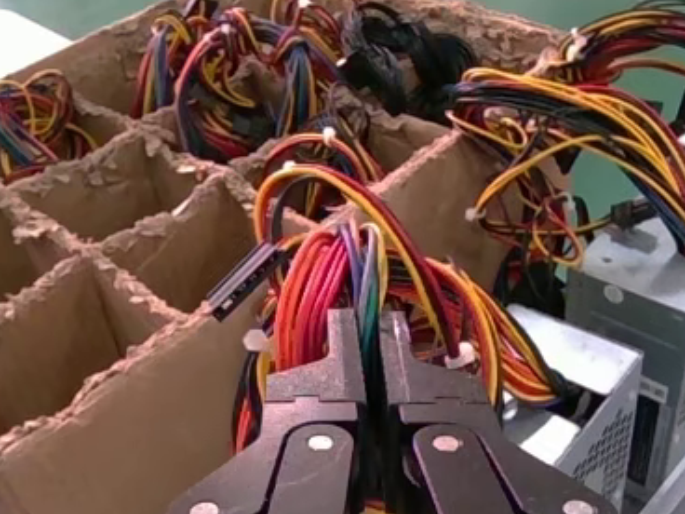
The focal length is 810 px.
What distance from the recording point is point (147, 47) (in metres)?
0.560

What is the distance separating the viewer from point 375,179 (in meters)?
0.428

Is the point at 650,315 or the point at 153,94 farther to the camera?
the point at 153,94

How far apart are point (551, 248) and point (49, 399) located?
0.259m

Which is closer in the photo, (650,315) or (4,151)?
(650,315)

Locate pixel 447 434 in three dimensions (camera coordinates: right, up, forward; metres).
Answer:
(0.015, -0.026, 0.119)

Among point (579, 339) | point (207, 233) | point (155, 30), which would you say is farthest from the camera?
point (155, 30)

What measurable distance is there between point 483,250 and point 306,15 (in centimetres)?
20.3

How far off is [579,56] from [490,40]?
0.266 feet

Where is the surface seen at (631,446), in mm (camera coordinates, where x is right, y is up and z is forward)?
(150, -98, 418)

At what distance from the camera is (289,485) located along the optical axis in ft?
0.345

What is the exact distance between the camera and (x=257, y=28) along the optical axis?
0.473 meters

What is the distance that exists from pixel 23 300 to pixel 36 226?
0.058m

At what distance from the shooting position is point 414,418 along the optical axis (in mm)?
124

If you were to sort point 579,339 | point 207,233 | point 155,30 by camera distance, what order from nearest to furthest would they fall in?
point 579,339 → point 207,233 → point 155,30

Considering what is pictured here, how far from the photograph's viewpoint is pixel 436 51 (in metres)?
0.517

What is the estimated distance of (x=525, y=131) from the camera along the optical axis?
1.301 feet

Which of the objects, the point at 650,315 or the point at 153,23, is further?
the point at 153,23

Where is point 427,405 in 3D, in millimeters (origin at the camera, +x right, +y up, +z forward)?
(13, -24, 129)

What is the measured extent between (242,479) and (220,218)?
33.8 cm

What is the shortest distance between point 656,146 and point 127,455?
0.266 meters

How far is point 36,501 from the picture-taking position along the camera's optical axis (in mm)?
295

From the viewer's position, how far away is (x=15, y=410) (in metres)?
0.377
